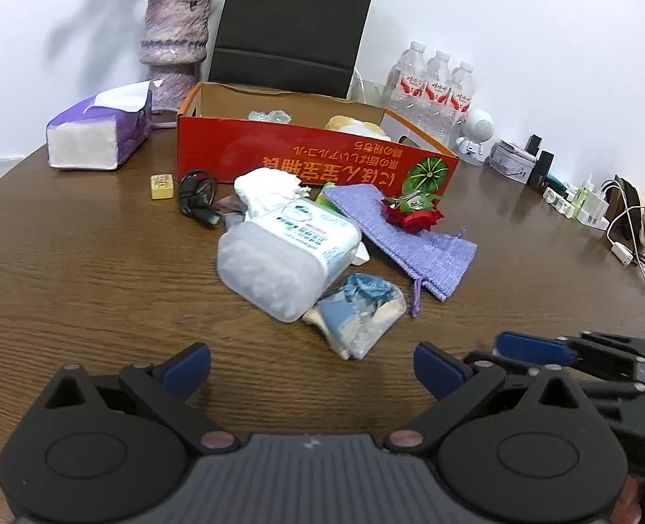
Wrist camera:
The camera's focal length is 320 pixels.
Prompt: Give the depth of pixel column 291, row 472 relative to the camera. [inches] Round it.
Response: 2

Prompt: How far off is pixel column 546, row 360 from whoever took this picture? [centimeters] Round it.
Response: 17

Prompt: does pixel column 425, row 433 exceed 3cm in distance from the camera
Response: Yep.

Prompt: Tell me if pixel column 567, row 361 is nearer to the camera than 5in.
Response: Nope.

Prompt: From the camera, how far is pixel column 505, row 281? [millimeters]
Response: 306

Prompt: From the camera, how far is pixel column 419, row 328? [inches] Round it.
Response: 9

